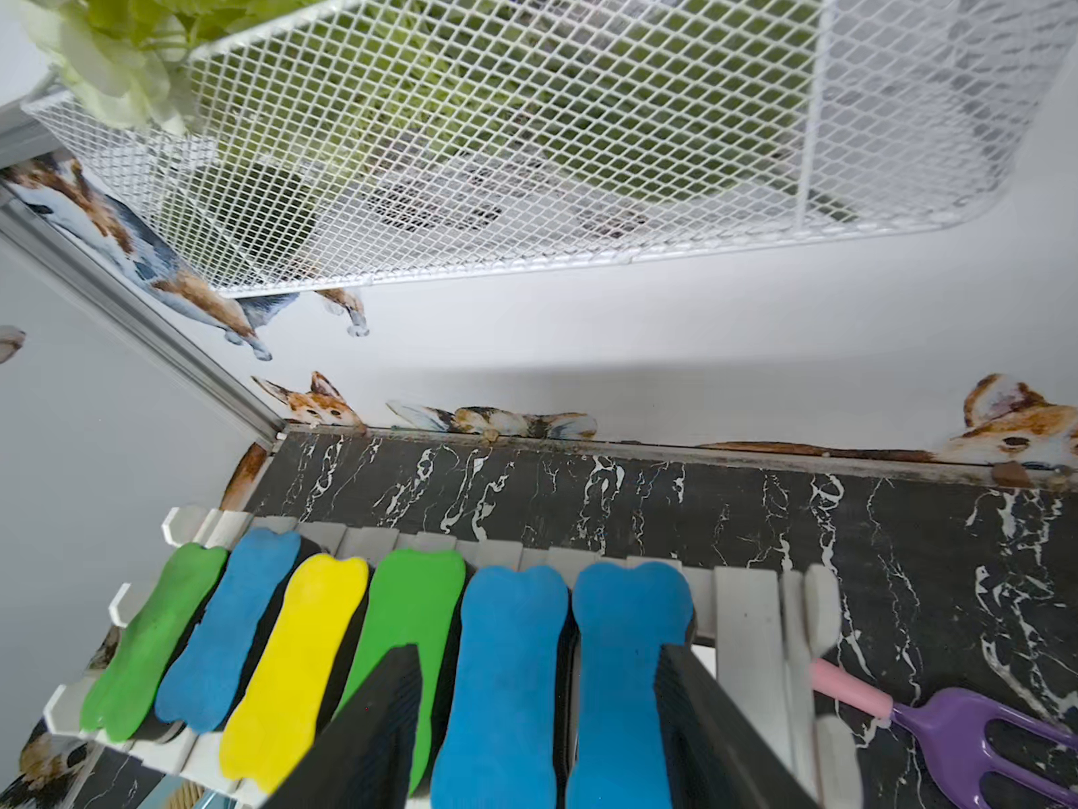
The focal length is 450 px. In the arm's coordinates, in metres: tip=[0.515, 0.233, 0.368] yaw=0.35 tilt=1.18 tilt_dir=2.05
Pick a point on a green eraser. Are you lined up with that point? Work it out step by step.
Green eraser: at (416, 609)
Going straight down, the gripper lands at: (593, 712)
Gap right in the picture: about -0.062 m
Gap up in the picture: about 0.031 m
Picture right, in the arm's axes = (cos(yaw), sin(yaw)) = (cos(0.35), sin(0.35)) = (0.939, 0.343)
Picture up, in the arm's axes = (-sin(yaw), cos(yaw)) = (-0.343, 0.939)
Move = gap right * picture right + gap up * picture up = -0.062 * (0.939, 0.343) + 0.031 * (-0.343, 0.939) = (-0.069, 0.008) m
New position = tip + move = (0.515, 0.233) + (-0.069, 0.008) = (0.446, 0.241) m
Length of the move = sqrt((-0.069)^2 + 0.008^2) = 0.069 m
Lined up (within 0.02 m)? 0.069 >= 0.02, so no
